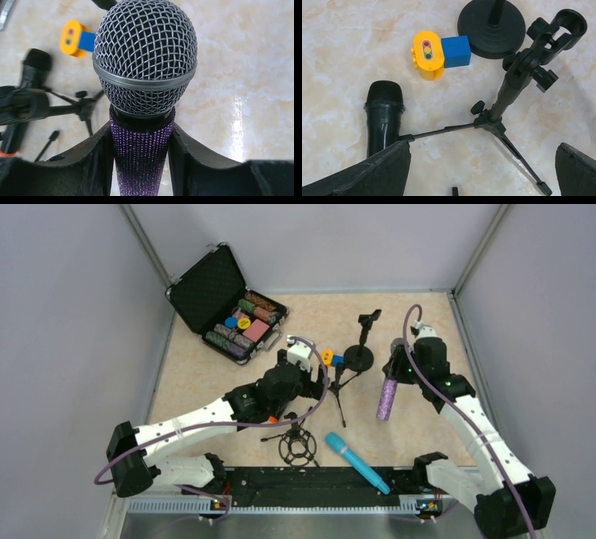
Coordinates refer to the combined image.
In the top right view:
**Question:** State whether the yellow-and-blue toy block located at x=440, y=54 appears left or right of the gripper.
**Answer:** Left

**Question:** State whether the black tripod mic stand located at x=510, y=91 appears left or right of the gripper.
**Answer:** Right

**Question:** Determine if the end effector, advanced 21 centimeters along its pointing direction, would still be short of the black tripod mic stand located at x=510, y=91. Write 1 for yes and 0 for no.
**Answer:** 0

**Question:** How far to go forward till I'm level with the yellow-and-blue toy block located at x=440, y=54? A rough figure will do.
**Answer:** 9 inches

